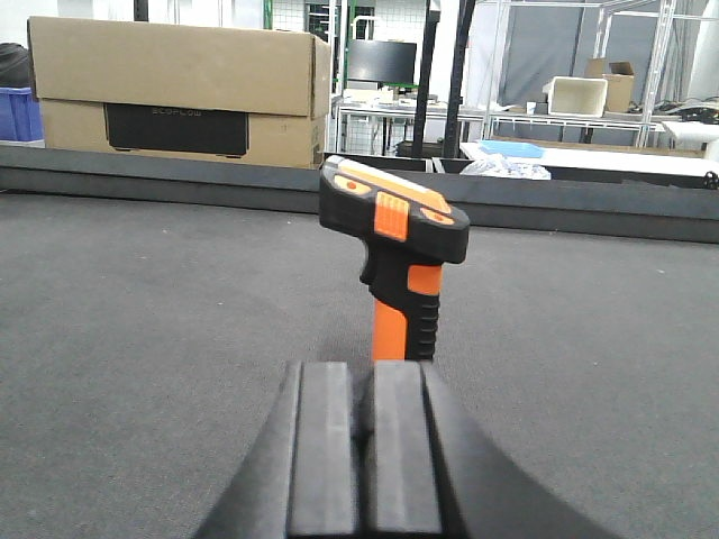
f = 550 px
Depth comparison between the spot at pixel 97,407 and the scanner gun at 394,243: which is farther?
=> The spot at pixel 97,407.
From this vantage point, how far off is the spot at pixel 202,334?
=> 0.504m.
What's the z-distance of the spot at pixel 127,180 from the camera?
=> 0.947m.
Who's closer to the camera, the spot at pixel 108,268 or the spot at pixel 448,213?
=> The spot at pixel 448,213.
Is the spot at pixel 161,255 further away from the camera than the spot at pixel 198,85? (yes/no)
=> No.
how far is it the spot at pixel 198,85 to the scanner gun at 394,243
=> 0.714m.
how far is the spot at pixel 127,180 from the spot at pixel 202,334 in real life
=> 0.547m.
